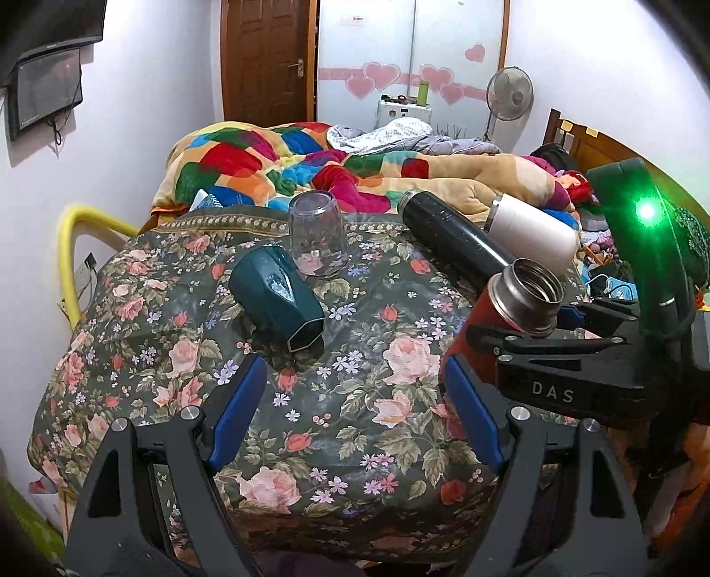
Determine if the red flask sits right or left of the teal faceted cup in the picture. Return JSON.
=> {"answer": "right"}
Is the red flask supposed to come closer to the camera or go farther from the camera to get to the teal faceted cup? Return JSON.
=> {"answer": "farther"}
Is the teal faceted cup too broad to fit between fingers with a 12 centimeters opening? Return JSON.
=> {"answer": false}
